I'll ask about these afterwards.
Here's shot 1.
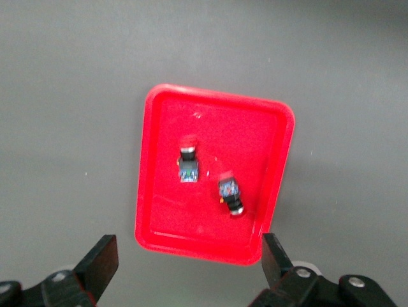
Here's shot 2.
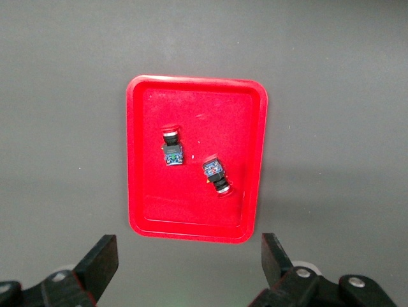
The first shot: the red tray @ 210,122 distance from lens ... 465mm
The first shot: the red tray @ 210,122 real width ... 269mm
